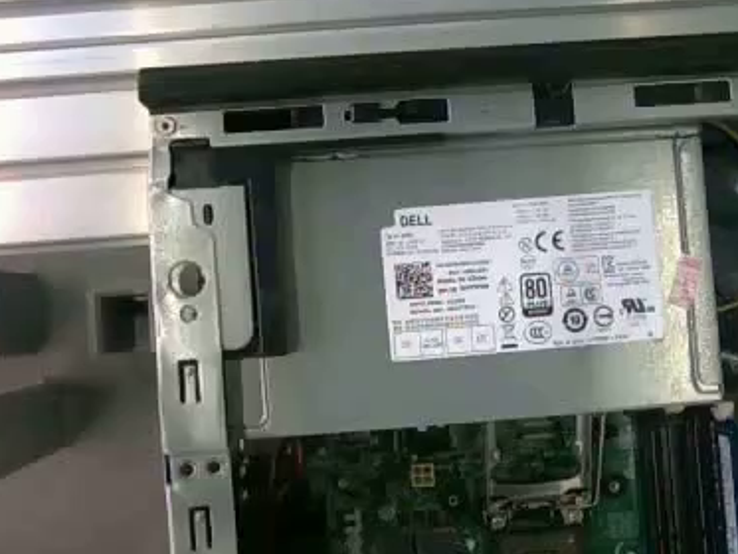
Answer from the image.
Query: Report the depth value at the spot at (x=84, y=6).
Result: 38.0 centimeters
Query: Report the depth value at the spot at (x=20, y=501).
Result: 36.4 centimeters
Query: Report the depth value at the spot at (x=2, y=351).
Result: 33.2 centimeters
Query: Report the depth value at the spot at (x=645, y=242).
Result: 22.1 centimeters
